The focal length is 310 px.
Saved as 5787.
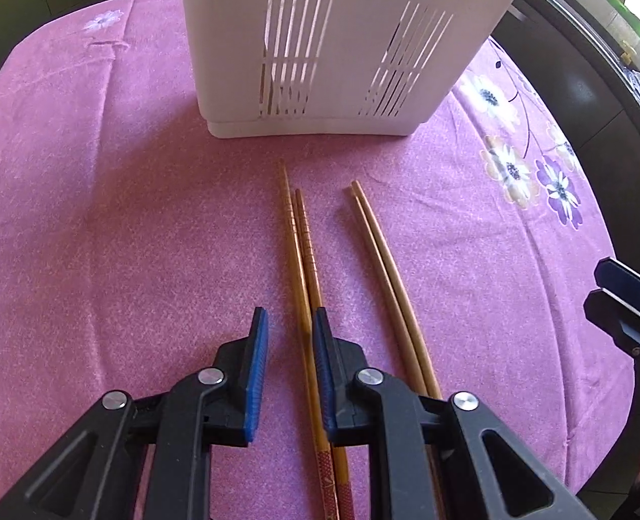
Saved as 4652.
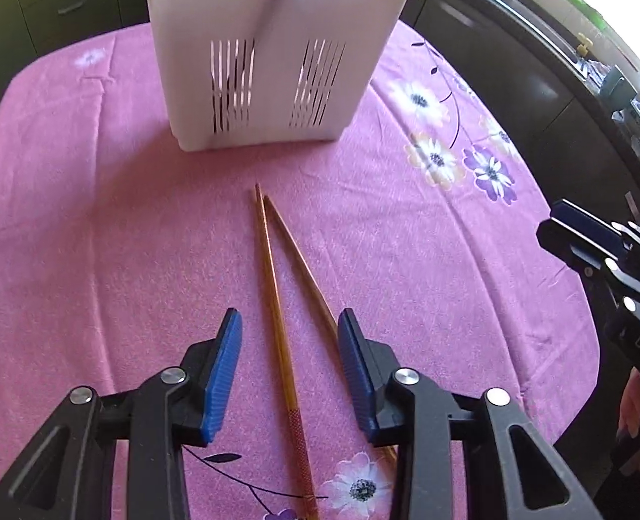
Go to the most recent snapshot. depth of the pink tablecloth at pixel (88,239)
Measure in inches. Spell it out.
seven inches
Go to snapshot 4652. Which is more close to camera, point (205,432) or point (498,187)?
point (205,432)
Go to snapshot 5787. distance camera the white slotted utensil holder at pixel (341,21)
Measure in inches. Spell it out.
four inches
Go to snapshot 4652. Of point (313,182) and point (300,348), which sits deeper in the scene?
point (313,182)
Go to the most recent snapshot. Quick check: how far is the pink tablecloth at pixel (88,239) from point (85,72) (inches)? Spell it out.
eight inches
